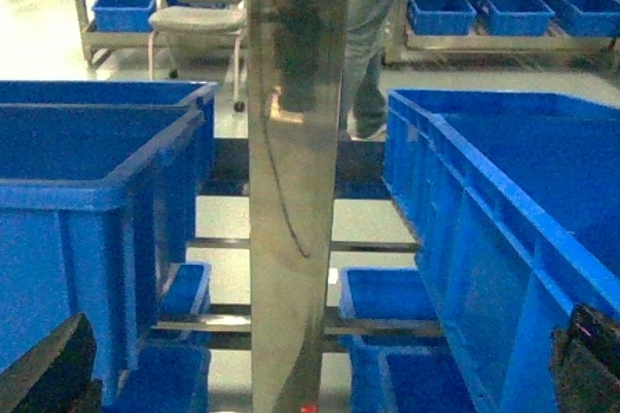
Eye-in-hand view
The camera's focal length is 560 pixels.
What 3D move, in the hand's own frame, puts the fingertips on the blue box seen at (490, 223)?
14.3 cm to the right; 14.5 cm down; 26.6 cm forward.
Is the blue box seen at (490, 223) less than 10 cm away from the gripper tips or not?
No.
